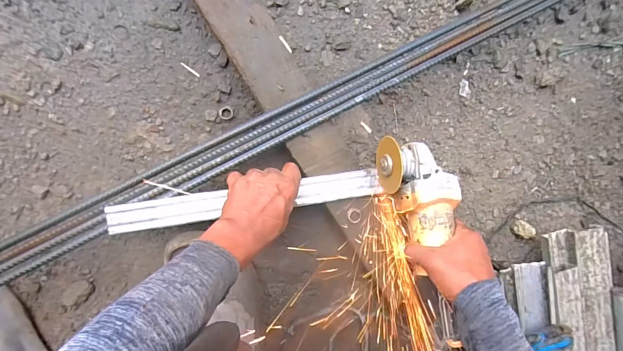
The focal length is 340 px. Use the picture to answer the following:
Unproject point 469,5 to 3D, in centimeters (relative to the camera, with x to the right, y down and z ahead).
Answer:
(25.3, -27.1, 54.4)

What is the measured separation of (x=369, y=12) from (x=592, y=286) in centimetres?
55.8

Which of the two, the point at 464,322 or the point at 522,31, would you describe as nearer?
the point at 464,322

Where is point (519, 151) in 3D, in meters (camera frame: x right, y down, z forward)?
(0.361, -0.041, 0.591)

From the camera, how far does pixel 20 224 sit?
486 mm

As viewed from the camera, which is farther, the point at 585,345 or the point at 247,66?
the point at 585,345

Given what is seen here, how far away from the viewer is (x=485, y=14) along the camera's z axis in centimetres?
50.4

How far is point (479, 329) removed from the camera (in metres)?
0.358

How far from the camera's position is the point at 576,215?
0.602 meters

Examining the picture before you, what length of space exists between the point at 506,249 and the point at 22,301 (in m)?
0.762

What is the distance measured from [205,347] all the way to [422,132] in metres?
0.457

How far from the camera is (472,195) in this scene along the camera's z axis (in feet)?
1.924

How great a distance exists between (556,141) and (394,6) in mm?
374

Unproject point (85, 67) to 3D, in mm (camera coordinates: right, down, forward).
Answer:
(-323, -154, 485)

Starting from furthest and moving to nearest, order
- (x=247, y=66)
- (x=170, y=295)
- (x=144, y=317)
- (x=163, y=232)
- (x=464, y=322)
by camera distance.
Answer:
1. (x=163, y=232)
2. (x=247, y=66)
3. (x=464, y=322)
4. (x=170, y=295)
5. (x=144, y=317)

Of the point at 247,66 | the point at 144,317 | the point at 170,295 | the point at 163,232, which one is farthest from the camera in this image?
the point at 163,232

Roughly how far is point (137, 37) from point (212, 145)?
206 millimetres

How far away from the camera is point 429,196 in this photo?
0.423 meters

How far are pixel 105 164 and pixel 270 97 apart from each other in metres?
0.267

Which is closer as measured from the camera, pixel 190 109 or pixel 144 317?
pixel 144 317

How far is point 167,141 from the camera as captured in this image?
50.7cm

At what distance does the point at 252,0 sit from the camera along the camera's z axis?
449 millimetres

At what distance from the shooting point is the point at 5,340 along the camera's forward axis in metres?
0.449
